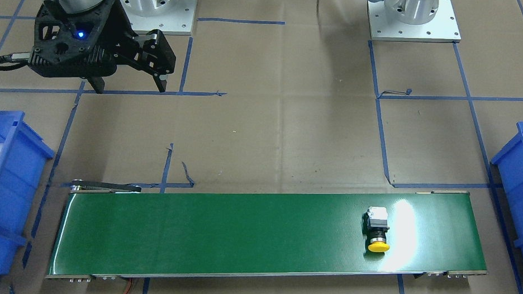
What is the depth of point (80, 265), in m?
0.687
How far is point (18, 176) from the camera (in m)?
0.759
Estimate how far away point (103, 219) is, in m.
0.731
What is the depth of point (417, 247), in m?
0.736
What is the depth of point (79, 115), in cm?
91.5
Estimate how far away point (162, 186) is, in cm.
84.0
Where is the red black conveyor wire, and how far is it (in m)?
(129, 279), 0.726 m
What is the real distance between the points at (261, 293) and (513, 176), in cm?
57.7
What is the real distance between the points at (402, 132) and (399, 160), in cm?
7.8
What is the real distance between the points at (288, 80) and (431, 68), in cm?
38.5
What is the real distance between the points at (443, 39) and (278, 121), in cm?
52.7
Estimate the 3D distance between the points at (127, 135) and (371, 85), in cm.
60.1
